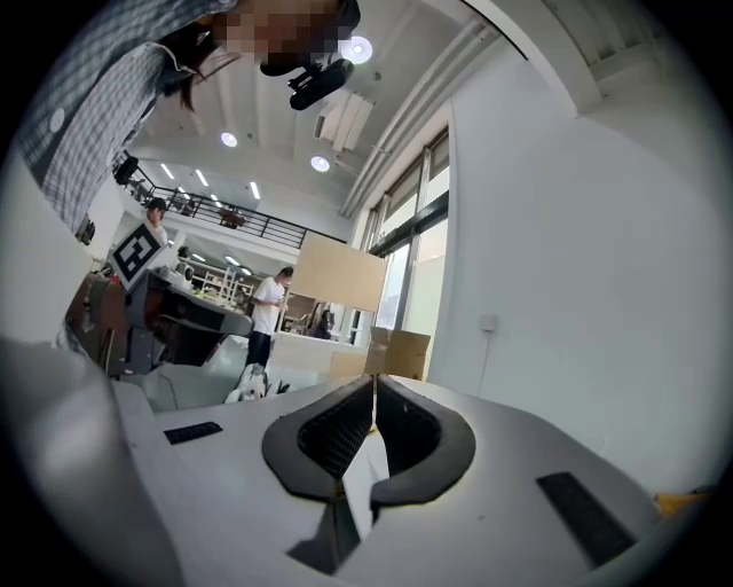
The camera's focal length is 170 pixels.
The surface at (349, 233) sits 5.48 meters from the camera.
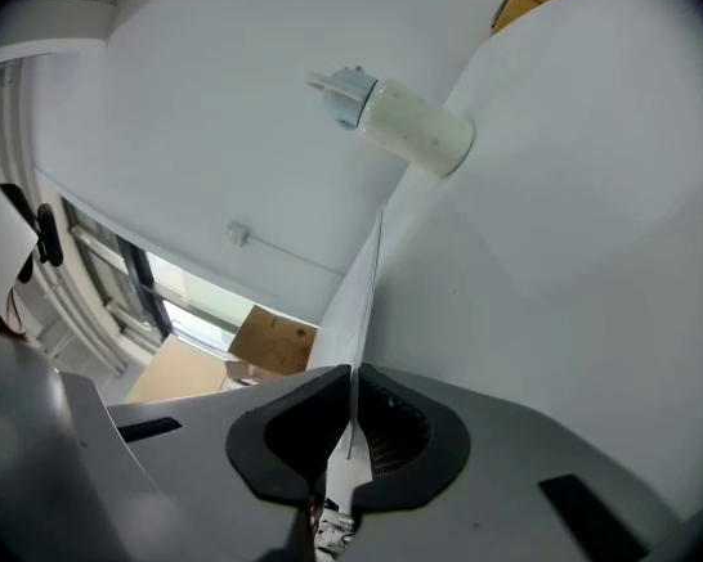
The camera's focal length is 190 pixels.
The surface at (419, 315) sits 0.19 meters from the camera.
